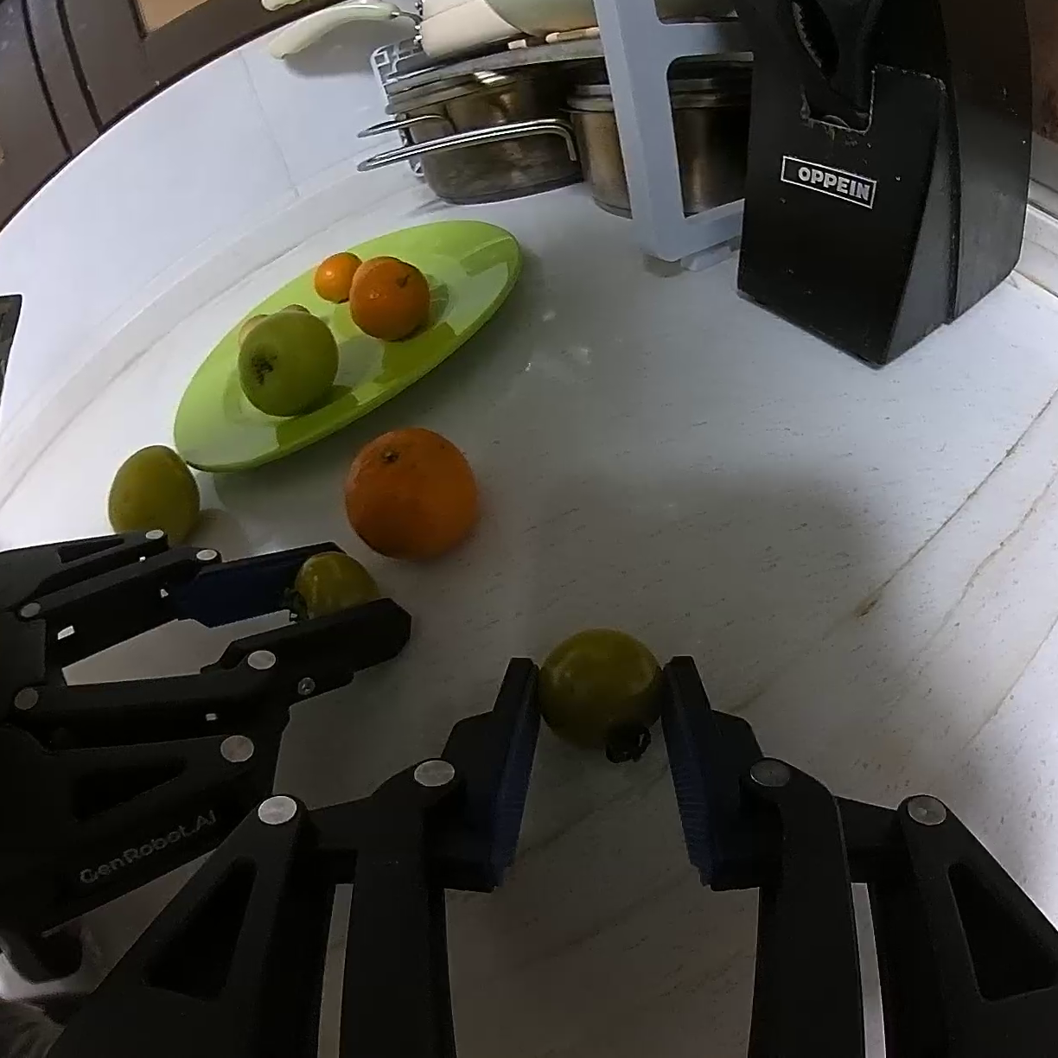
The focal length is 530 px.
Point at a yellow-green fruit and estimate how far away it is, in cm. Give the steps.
Location: (600, 685)
Opposite edges: (572, 636), (623, 733)
Span in the image = sqrt((623 - 572)^2 + (733 - 636)^2) = 110 px
True span ≈ 2.4 cm
Depth = focal length * true span / span in the image = 530 * 2.4 / 110 = 11.6 cm
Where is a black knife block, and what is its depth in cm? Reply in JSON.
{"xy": [883, 225], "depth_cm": 14.6}
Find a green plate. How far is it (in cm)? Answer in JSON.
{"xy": [470, 264], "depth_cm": 26.9}
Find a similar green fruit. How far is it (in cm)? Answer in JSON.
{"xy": [288, 353], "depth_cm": 19.3}
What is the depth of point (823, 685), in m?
0.12
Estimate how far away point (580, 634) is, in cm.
11.9
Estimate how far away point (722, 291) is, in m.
0.23
